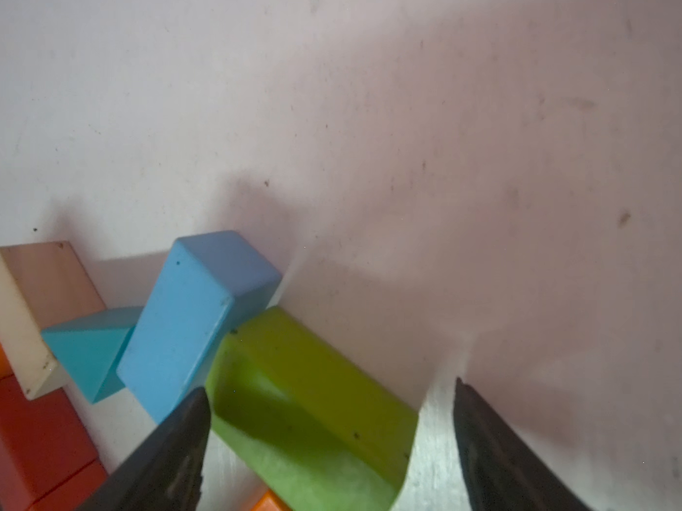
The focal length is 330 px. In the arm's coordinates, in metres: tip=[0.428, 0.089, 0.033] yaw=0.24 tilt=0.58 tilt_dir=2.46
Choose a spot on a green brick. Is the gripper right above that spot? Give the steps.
Green brick: pixel (314, 413)
Spot straight below the gripper: (338, 404)
Error right in the image ≈ -0.004 m
Error up in the image ≈ 0.000 m
Image right, in the arm's axes = (cos(yaw), sin(yaw)) = (cos(0.24), sin(0.24)) = (0.971, 0.238)
Image up, in the arm's axes = (-sin(yaw), cos(yaw)) = (-0.238, 0.971)
Move = error right * image right + error up * image up = -0.004 * (0.971, 0.238) + 0.000 * (-0.238, 0.971) = (-0.004, -0.001) m
New position = tip + move = (0.428, 0.089) + (-0.004, -0.001) = (0.424, 0.088) m
Length of the move = sqrt((-0.004)^2 + (-0.001)^2) = 0.004 m
Lined up (within 0.02 m)? 0.004 < 0.02, so yes
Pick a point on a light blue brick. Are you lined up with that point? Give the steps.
Light blue brick: pixel (191, 325)
Spot straight below the gripper: (338, 404)
Error right in the image ≈ -0.047 m
Error up in the image ≈ 0.018 m
Image right, in the arm's axes = (cos(yaw), sin(yaw)) = (cos(0.24), sin(0.24)) = (0.971, 0.238)
Image up, in the arm's axes = (-sin(yaw), cos(yaw)) = (-0.238, 0.971)
Move = error right * image right + error up * image up = -0.047 * (0.971, 0.238) + 0.018 * (-0.238, 0.971) = (-0.050, 0.006) m
New position = tip + move = (0.428, 0.089) + (-0.050, 0.006) = (0.378, 0.095) m
Length of the move = sqrt((-0.050)^2 + 0.006^2) = 0.050 m
Lined up (within 0.02 m)? 0.050 >= 0.02, so no
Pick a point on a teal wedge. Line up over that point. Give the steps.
Teal wedge: pixel (90, 351)
Spot straight below the gripper: (338, 404)
Error right in the image ≈ -0.098 m
Error up in the image ≈ 0.002 m
Image right, in the arm's axes = (cos(yaw), sin(yaw)) = (cos(0.24), sin(0.24)) = (0.971, 0.238)
Image up, in the arm's axes = (-sin(yaw), cos(yaw)) = (-0.238, 0.971)
Move = error right * image right + error up * image up = -0.098 * (0.971, 0.238) + 0.002 * (-0.238, 0.971) = (-0.096, -0.021) m
New position = tip + move = (0.428, 0.089) + (-0.096, -0.021) = (0.332, 0.068) m
Length of the move = sqrt((-0.096)^2 + (-0.021)^2) = 0.098 m
Lined up to begin with (within 0.02 m)? 0.098 >= 0.02, so no
